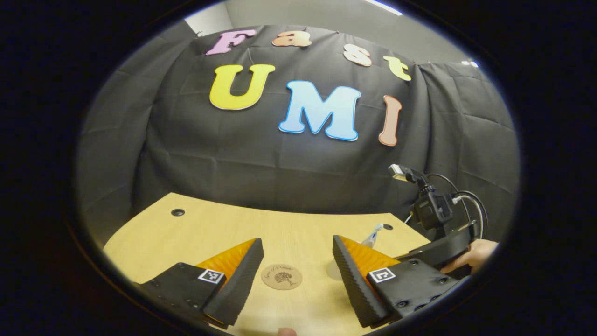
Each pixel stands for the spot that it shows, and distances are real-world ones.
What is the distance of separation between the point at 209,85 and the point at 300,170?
790 millimetres

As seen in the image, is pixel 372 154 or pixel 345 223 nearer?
pixel 345 223

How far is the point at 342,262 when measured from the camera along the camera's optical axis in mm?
96

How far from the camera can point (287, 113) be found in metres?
0.71

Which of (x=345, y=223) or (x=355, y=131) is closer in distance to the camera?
(x=345, y=223)

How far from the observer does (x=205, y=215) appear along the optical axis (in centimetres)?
45.8

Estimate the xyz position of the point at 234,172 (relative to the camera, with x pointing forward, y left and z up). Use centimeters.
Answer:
(70.8, 33.0, -1.8)

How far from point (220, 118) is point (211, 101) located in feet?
0.48

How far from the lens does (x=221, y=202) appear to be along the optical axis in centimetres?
71.7

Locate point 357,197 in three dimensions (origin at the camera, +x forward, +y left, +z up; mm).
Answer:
(791, -336, -182)

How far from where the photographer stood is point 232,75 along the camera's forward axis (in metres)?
0.63

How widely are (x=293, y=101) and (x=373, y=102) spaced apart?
0.47 meters

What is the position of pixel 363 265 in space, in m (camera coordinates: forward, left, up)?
(0.079, -0.047, -0.080)

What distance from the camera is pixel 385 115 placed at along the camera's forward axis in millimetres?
707

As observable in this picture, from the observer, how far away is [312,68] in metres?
0.67

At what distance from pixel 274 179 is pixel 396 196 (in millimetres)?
793

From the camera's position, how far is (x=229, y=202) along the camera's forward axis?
72.4 centimetres

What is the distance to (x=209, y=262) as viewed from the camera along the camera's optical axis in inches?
3.00

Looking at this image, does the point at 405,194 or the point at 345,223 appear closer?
the point at 345,223

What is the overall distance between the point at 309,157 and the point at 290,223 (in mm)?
372

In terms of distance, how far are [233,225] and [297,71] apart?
0.92m
